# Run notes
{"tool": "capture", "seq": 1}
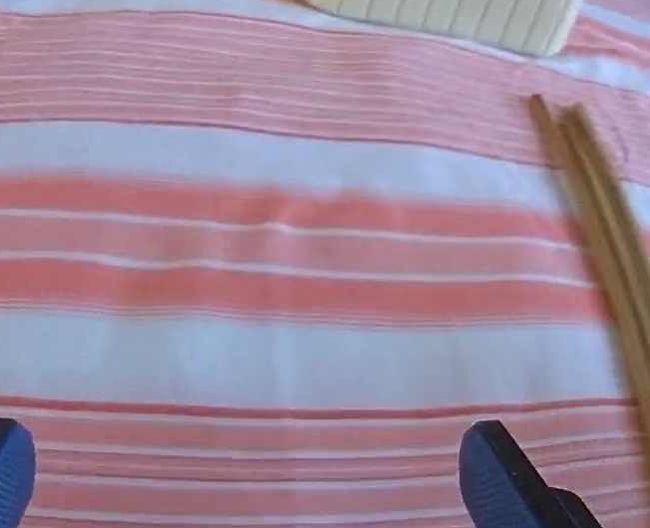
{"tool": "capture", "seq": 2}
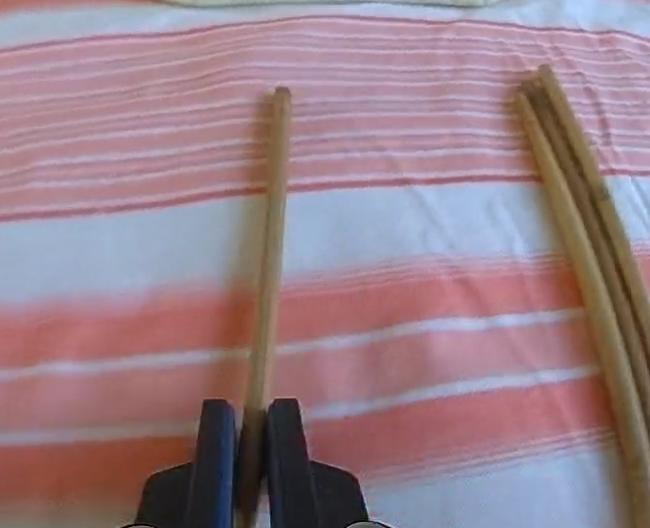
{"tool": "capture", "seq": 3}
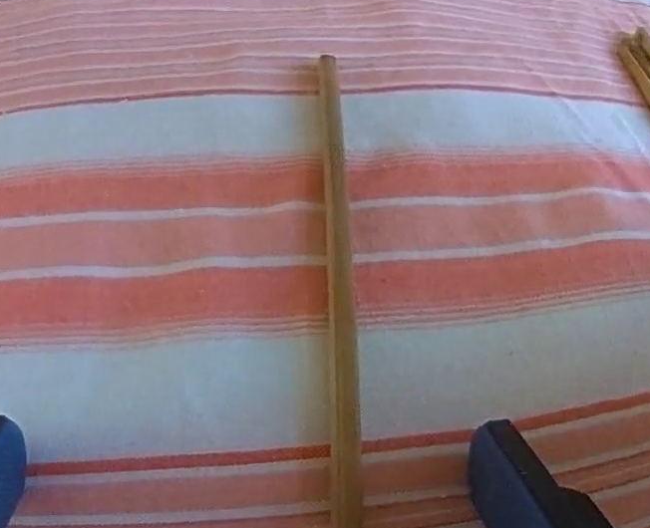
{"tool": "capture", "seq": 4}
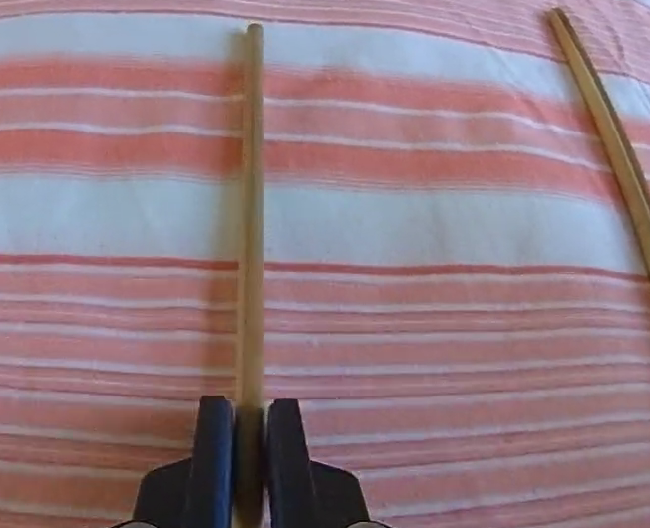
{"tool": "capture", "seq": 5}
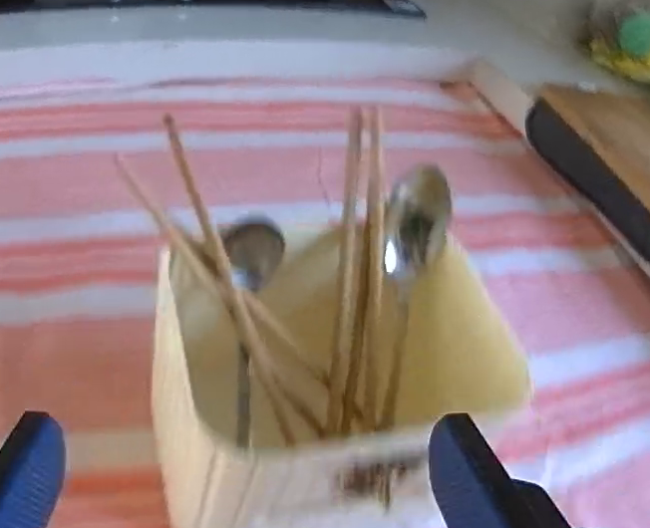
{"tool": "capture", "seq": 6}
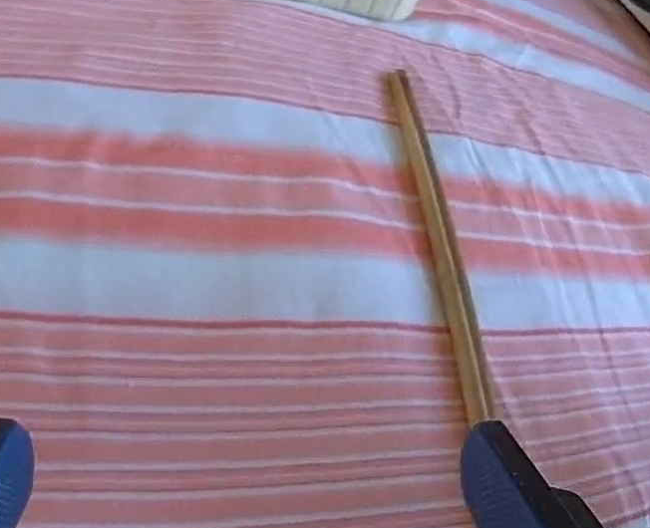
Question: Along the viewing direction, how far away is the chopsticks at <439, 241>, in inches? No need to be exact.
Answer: 9in

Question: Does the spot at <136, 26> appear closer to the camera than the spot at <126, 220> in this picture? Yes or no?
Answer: no

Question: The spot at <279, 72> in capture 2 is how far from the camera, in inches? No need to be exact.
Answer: 8in

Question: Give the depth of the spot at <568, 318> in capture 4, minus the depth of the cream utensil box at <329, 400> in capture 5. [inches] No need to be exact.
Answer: -7in

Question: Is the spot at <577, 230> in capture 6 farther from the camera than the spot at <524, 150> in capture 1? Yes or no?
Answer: yes

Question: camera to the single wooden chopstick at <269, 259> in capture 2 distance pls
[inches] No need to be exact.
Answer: 6in

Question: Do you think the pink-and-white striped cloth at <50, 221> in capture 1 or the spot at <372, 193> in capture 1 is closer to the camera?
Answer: the pink-and-white striped cloth at <50, 221> in capture 1

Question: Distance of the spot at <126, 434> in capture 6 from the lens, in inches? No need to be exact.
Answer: 6in

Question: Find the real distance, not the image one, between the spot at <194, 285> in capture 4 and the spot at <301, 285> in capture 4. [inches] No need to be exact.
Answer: 1in

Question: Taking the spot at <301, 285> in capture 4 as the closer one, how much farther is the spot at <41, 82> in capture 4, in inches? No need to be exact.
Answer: 1in

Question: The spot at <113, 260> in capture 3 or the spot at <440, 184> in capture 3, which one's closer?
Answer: the spot at <113, 260> in capture 3

